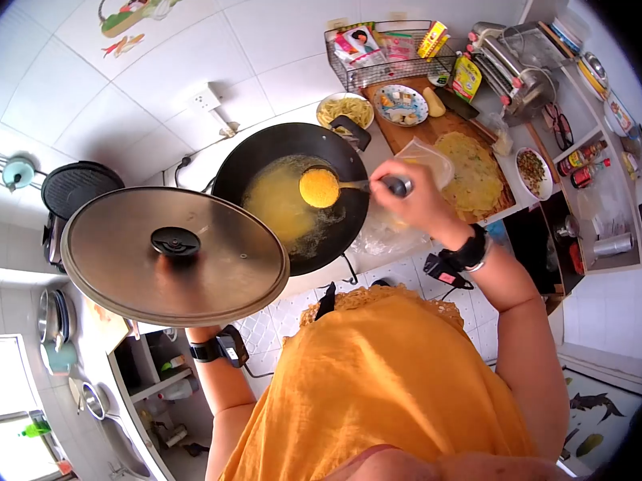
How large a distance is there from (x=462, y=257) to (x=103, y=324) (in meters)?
1.252

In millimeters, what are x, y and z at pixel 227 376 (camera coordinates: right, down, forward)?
(-146, 218, 328)

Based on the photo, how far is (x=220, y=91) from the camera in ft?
1.902

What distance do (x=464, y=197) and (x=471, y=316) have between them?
96.8cm

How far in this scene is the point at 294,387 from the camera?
0.243 metres

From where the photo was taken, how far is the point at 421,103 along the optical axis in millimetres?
684

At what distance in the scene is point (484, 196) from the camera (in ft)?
2.076

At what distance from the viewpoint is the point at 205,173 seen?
2.456 ft

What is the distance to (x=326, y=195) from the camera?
0.512 m

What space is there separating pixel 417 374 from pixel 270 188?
1.713 feet

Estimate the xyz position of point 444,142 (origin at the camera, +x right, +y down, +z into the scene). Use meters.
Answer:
(0.396, -0.308, 0.667)

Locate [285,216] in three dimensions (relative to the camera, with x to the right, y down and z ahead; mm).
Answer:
(-85, -57, 583)

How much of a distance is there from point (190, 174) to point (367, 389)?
84.8 centimetres

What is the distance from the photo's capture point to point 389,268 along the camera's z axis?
1365 millimetres

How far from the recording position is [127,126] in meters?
0.515

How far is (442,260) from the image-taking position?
313 mm
